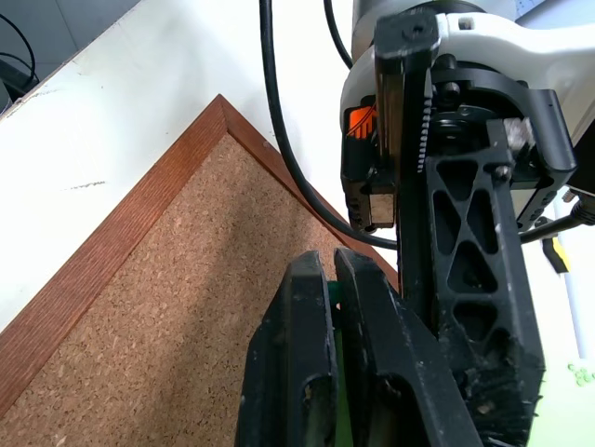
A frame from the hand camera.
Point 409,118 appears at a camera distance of 92 mm.
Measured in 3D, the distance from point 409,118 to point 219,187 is 120 mm.
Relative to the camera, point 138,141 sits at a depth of 171 mm.
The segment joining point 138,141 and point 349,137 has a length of 104 mm.
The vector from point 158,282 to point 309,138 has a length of 147 mm.
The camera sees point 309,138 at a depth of 254 mm.
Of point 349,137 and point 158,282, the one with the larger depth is point 158,282.
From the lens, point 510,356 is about 70 mm away.
